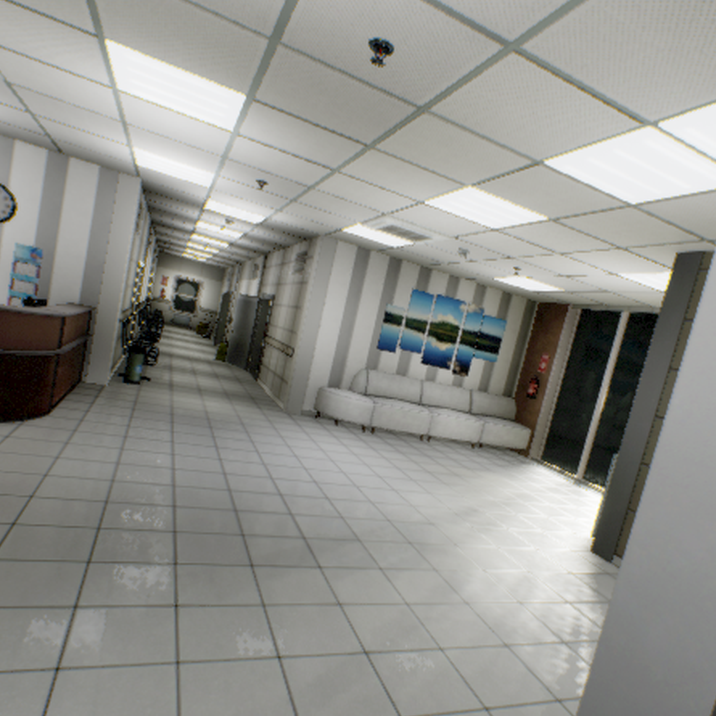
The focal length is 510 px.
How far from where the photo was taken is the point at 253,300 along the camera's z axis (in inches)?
579

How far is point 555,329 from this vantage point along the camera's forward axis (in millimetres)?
10569

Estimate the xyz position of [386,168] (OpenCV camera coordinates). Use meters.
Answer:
(0.29, -1.74, 4.96)

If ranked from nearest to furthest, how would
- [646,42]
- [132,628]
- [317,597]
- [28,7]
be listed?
[646,42]
[132,628]
[317,597]
[28,7]

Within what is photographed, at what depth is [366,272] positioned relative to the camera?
9.90 metres

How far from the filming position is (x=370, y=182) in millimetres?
5548

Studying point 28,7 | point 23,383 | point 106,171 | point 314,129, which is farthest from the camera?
point 106,171

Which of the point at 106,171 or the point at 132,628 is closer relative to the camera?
the point at 132,628

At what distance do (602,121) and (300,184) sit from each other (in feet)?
13.0

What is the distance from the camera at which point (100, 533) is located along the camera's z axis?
11.9ft

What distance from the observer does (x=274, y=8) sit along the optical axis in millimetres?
2909

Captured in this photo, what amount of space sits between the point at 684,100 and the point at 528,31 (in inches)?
36.0

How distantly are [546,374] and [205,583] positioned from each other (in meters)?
8.89

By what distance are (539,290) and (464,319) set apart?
1692 mm

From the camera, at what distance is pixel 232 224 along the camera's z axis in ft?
35.8

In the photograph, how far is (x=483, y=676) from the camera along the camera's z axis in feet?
9.07

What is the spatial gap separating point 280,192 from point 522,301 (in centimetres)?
621

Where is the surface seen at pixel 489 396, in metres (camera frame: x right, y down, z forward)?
(2.90, 0.87, 10.97)

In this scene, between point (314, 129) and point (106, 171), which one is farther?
point (106, 171)

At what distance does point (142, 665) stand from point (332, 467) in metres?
4.23

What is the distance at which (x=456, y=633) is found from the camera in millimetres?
3174

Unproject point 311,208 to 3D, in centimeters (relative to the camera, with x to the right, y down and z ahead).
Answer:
(-62, -207, 753)

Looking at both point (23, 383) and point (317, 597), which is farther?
point (23, 383)
